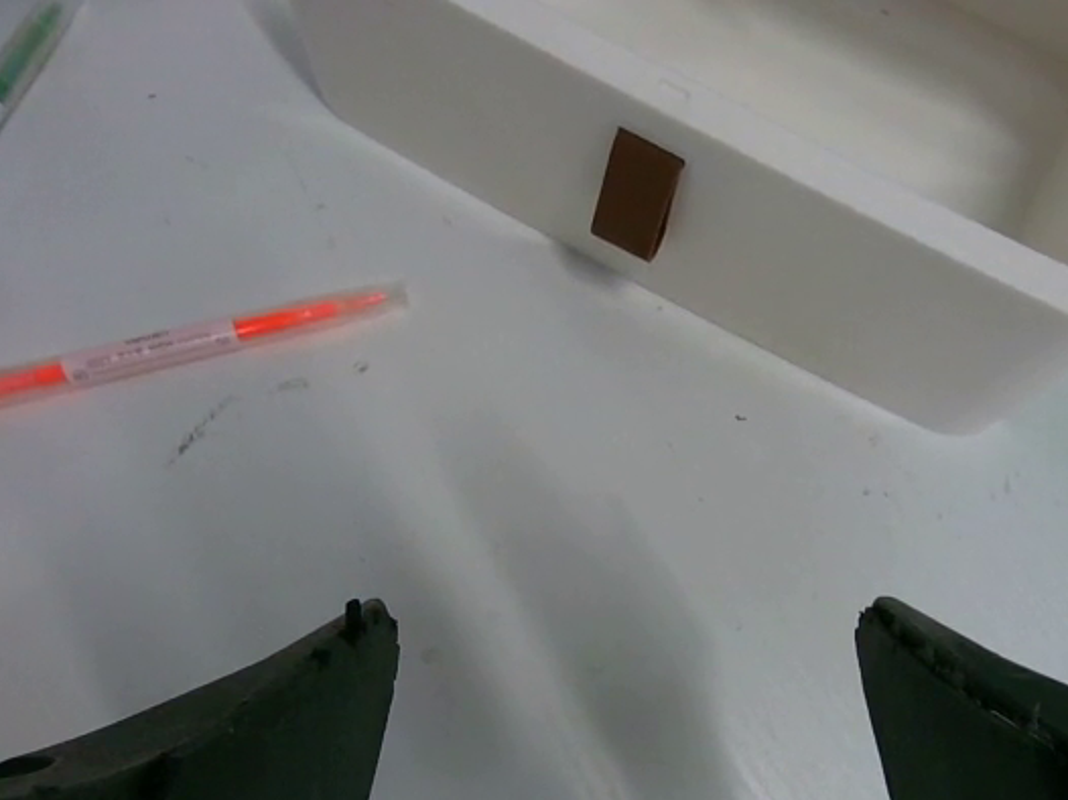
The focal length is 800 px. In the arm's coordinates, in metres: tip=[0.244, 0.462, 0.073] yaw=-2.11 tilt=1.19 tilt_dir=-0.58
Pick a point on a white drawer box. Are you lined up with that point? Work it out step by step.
White drawer box: pixel (865, 238)
Where the gripper would land if it went straight down: (594, 673)
Gap right in the picture ≈ 0.064 m
Gap up in the picture ≈ 0.102 m
Picture right, in the arm's axes = (cos(yaw), sin(yaw)) = (cos(-2.11), sin(-2.11)) = (-0.513, -0.858)
Picture up, in the arm's axes = (-sin(yaw), cos(yaw)) = (0.858, -0.513)
Move = gap right × picture right + gap up × picture up = 0.064 × (-0.513, -0.858) + 0.102 × (0.858, -0.513) = (0.055, -0.107) m
New position = tip + move = (0.244, 0.462) + (0.055, -0.107) = (0.299, 0.355) m
Length of the move = √(0.055² + (-0.107)²) = 0.120 m
Lined up (within 0.02 m)? 0.120 ≥ 0.02, so no
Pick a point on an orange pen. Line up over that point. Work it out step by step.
Orange pen: pixel (189, 344)
Where the gripper would land if it went straight down: (594, 673)
Gap right in the picture ≈ -0.123 m
Gap up in the picture ≈ 0.095 m
Picture right, in the arm's axes = (cos(yaw), sin(yaw)) = (cos(-2.11), sin(-2.11)) = (-0.513, -0.858)
Picture up, in the arm's axes = (-sin(yaw), cos(yaw)) = (0.858, -0.513)
Move = gap right × picture right + gap up × picture up = -0.123 × (-0.513, -0.858) + 0.095 × (0.858, -0.513) = (0.145, 0.057) m
New position = tip + move = (0.244, 0.462) + (0.145, 0.057) = (0.389, 0.519) m
Length of the move = √(0.145² + 0.057²) = 0.156 m
Lined up already (within 0.02 m)? 0.156 ≥ 0.02, so no
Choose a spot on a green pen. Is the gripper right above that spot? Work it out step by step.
Green pen: pixel (31, 41)
Where the gripper would land if it went straight down: (594, 673)
Gap right in the picture ≈ -0.193 m
Gap up in the picture ≈ 0.207 m
Picture right, in the arm's axes = (cos(yaw), sin(yaw)) = (cos(-2.11), sin(-2.11)) = (-0.513, -0.858)
Picture up, in the arm's axes = (-sin(yaw), cos(yaw)) = (0.858, -0.513)
Move = gap right × picture right + gap up × picture up = -0.193 × (-0.513, -0.858) + 0.207 × (0.858, -0.513) = (0.277, 0.059) m
New position = tip + move = (0.244, 0.462) + (0.277, 0.059) = (0.521, 0.521) m
Length of the move = √(0.277² + 0.059²) = 0.283 m
Lined up (within 0.02 m)? 0.283 ≥ 0.02, so no
